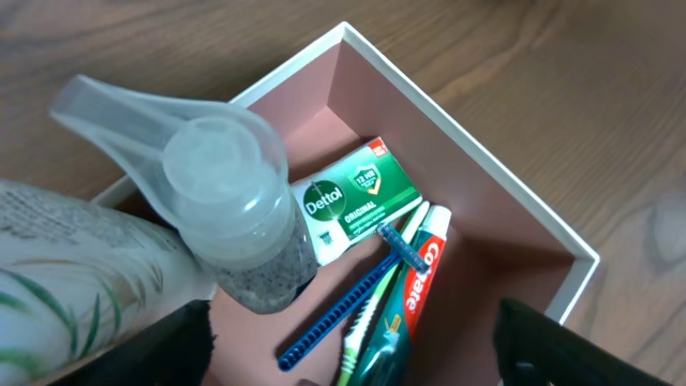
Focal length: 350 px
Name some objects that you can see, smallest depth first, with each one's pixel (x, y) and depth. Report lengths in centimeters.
white bottle: [217, 172], 8.5 cm
red toothpaste tube: [383, 361], 21.6 cm
green toothbrush: [353, 341], 22.0 cm
green Dettol soap box: [344, 203], 22.9 cm
pink storage box: [339, 93], 25.1 cm

